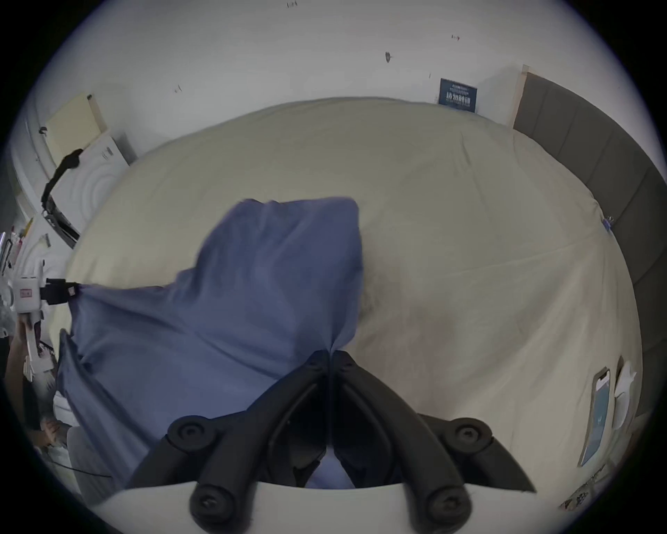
(1) Give me the difference in range between point [227, 111] and point [431, 155], the first being farther. [m] Reply in plain English.
Solution: Point [227, 111] is 0.373 m farther back.
(2) Depth difference? point [471, 125] vs. point [359, 356]. [m] Reply in plain English.
Solution: 0.242 m farther.
(3) Distance from camera: which is greater, point [437, 270] or point [395, 213]? Reply in plain English.
Solution: It would be point [395, 213].
(4) Give me the depth of point [404, 365]. [m] Reply in plain English.
Solution: I'd say 0.134 m.
